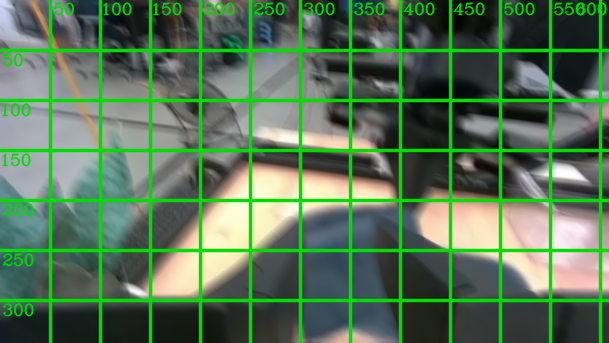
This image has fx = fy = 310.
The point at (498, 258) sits 17.8 in from the camera.
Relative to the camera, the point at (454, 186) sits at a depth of 23.3 in.
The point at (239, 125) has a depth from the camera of 116.0 in.
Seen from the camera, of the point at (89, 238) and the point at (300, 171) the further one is the point at (300, 171).
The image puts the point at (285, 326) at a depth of 2.8 in.
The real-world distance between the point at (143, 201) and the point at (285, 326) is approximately 84.9 in.
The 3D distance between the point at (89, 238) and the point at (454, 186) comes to 22.6 in.
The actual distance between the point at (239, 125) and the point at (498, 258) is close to 107.4 in.
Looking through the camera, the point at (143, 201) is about 77.0 in away.
